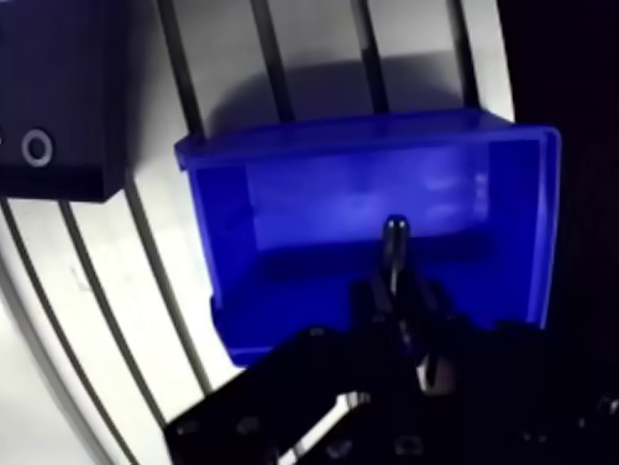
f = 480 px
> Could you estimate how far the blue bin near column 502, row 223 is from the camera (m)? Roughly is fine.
0.24 m
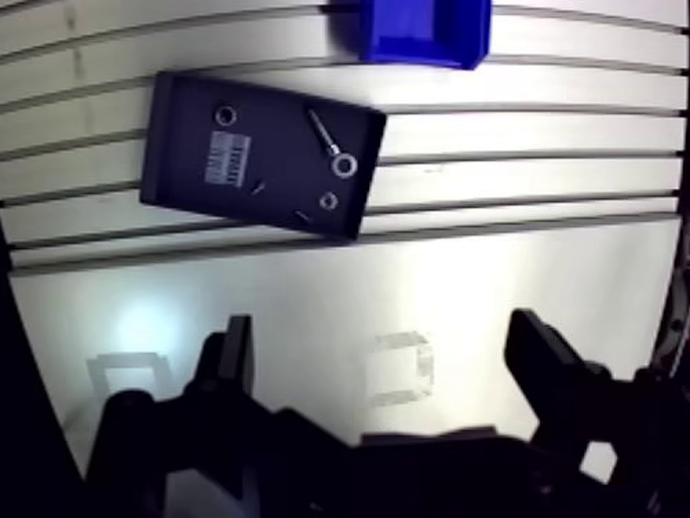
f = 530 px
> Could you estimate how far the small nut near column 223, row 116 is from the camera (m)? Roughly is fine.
0.46 m
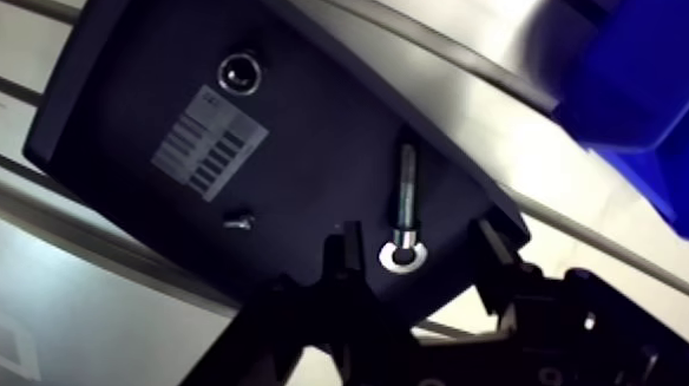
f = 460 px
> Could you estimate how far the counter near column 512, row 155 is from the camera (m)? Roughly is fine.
0.21 m
